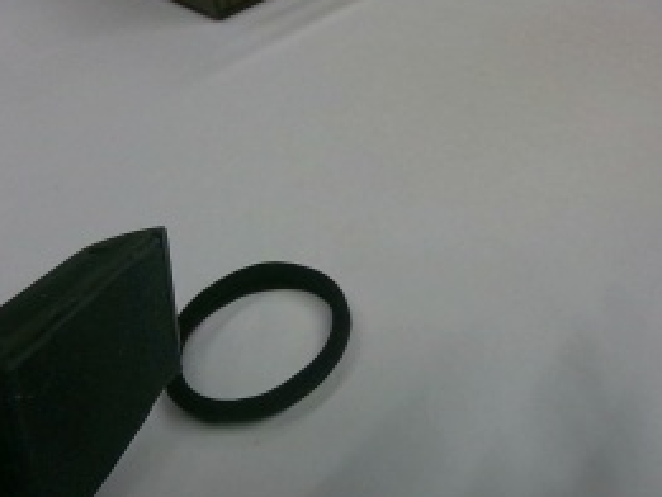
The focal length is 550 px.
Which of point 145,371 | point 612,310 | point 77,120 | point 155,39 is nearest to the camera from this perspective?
point 145,371

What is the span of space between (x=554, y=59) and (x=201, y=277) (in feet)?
0.63

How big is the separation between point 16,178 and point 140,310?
0.16 metres

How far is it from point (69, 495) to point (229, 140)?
16.6 cm

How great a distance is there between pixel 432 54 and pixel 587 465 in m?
0.20

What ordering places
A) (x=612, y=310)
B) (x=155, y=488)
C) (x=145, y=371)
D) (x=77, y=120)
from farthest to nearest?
(x=77, y=120) → (x=612, y=310) → (x=155, y=488) → (x=145, y=371)

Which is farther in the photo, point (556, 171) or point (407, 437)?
point (556, 171)

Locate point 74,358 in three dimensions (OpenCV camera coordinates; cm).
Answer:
(-3.1, 1.3, 7.2)

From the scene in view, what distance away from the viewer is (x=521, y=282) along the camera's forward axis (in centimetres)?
16.4

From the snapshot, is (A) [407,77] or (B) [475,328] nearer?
(B) [475,328]

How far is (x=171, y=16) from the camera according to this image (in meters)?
0.29

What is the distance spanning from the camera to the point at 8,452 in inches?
2.53

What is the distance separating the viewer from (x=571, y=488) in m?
0.12

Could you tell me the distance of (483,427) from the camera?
13.4 centimetres

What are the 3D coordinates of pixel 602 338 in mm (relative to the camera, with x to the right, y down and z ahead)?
(76, 25, 148)

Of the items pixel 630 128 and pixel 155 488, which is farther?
pixel 630 128

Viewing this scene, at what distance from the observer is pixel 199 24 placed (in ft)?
0.94

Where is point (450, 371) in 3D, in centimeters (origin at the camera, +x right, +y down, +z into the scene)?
(3.2, 3.3, 14.6)

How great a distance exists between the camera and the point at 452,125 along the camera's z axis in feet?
0.72

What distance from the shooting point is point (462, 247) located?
17.5 cm

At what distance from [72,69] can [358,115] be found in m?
0.14

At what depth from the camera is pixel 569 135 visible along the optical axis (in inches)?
8.31

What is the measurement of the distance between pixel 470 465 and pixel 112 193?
0.493 ft
